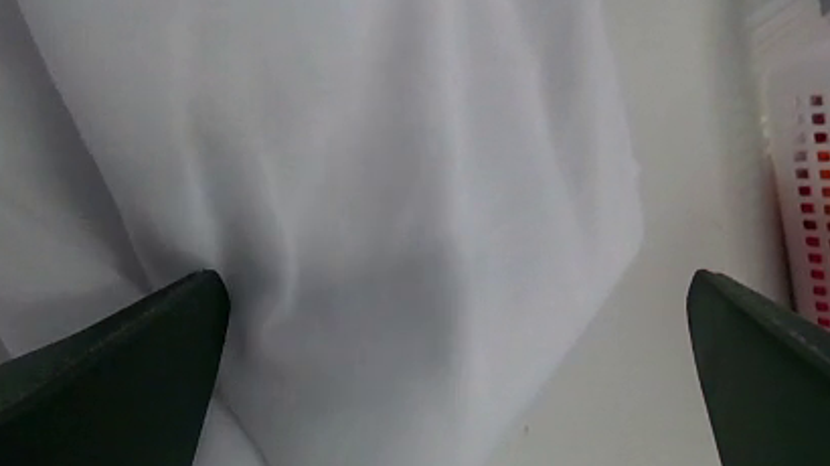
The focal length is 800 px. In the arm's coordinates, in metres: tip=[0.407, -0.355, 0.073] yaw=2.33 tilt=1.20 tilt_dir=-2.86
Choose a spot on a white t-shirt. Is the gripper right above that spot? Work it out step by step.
White t-shirt: pixel (254, 23)
Where the gripper would land: (367, 288)
Offset right in the picture ~ -0.030 m
Offset up in the picture ~ 0.049 m
Picture right, in the arm's axes = (cos(yaw), sin(yaw)) = (cos(2.33), sin(2.33)) = (-0.688, 0.725)
Picture up, in the arm's axes = (-sin(yaw), cos(yaw)) = (-0.725, -0.688)
Move = offset right * picture right + offset up * picture up = -0.030 * (-0.688, 0.725) + 0.049 * (-0.725, -0.688) = (-0.015, -0.055) m
Target = tip + move = (0.407, -0.355) + (-0.015, -0.055) = (0.392, -0.410) m
Distance to move = sqrt((-0.015)**2 + (-0.055)**2) = 0.057 m
Lined up (within 0.02 m)? 0.057 >= 0.02, so no
